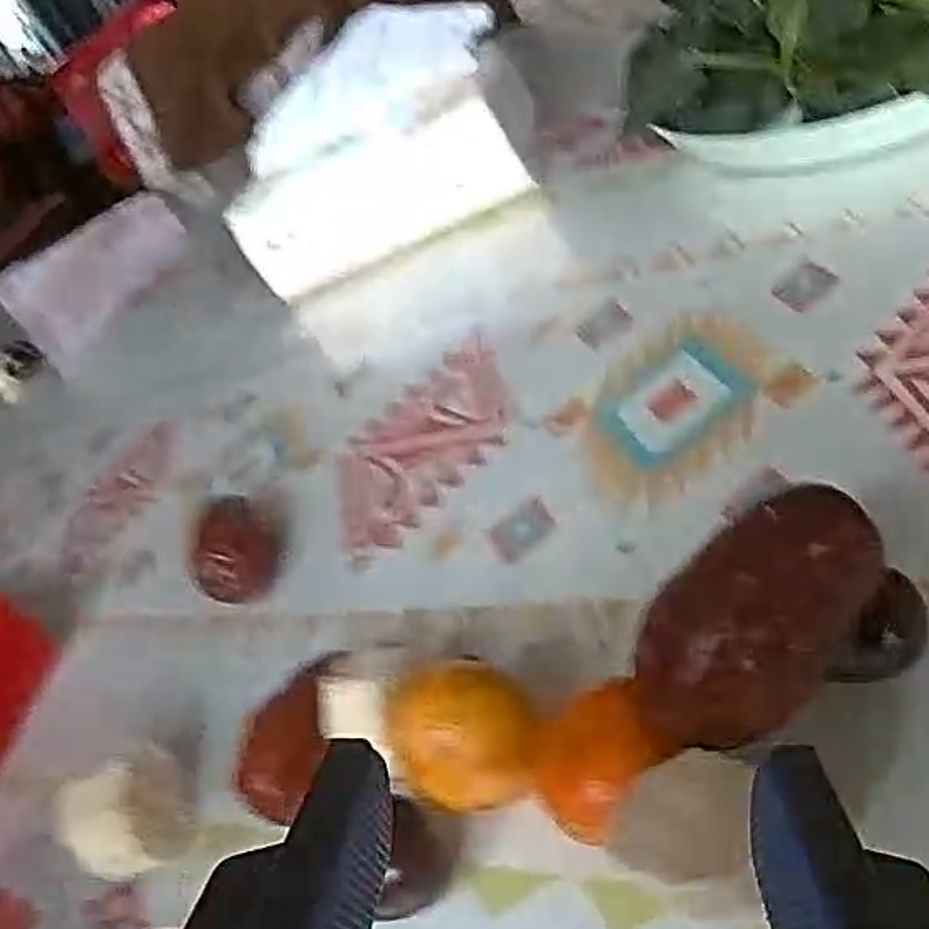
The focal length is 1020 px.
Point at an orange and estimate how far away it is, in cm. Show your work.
Location: (460, 724)
Endpoints: (461, 661), (461, 810)
Size in pixels = 810 − 661 = 149 px
True size ≈ 3.1 cm
Distance from the camera = focal length × true size ÷ size in pixels = 1020 × 3.1 ÷ 149 = 21.2 cm
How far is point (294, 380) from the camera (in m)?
0.417
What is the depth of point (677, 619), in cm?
17.0
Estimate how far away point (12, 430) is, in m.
0.588
